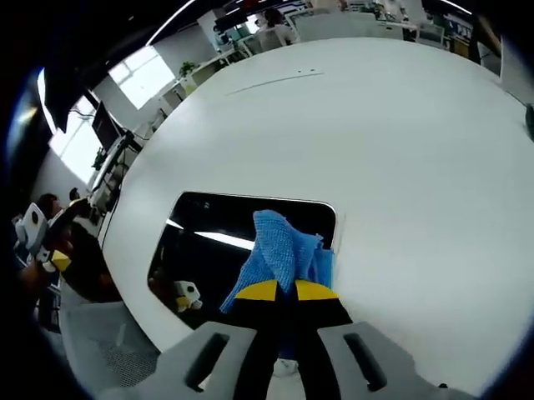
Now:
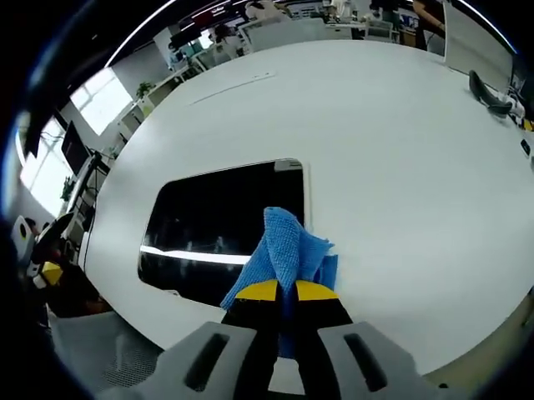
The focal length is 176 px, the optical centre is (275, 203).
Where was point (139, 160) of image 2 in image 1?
[169, 150]
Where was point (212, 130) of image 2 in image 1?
[246, 132]
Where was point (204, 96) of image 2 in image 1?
[244, 87]
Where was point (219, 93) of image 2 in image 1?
[259, 86]
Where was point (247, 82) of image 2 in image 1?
[292, 77]
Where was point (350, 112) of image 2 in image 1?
[408, 140]
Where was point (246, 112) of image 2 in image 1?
[287, 116]
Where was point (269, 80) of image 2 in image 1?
[317, 78]
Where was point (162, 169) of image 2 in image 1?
[188, 169]
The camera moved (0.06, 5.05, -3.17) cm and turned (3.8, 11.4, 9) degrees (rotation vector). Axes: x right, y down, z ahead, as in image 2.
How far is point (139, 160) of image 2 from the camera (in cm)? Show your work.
Same point in image 1: (169, 150)
Lens distortion: too large to triangulate
Depth ~ 35.2 cm
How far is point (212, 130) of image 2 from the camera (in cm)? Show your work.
Same point in image 1: (246, 132)
Lens distortion: too large to triangulate
Depth ~ 29.0 cm
